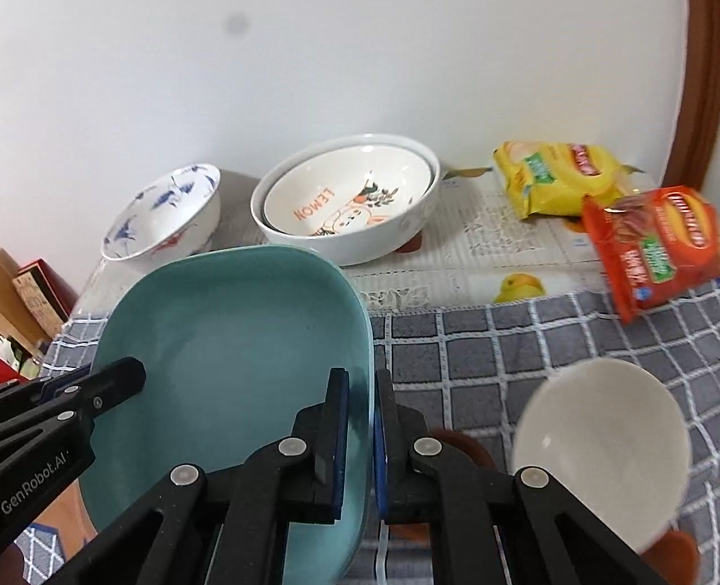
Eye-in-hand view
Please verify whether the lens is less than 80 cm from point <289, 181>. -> Yes
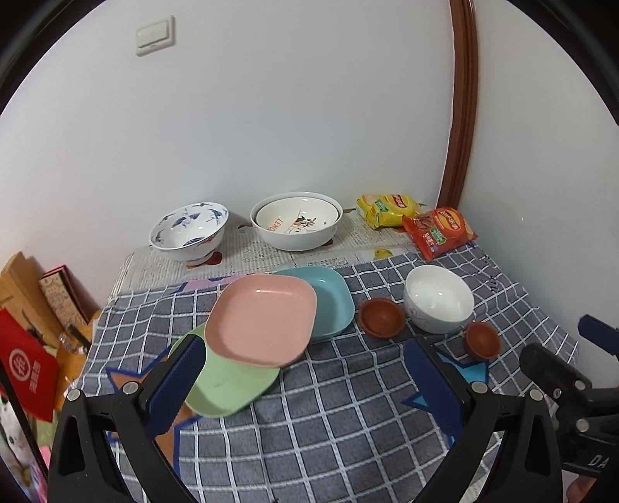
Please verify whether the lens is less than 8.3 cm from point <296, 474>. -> No
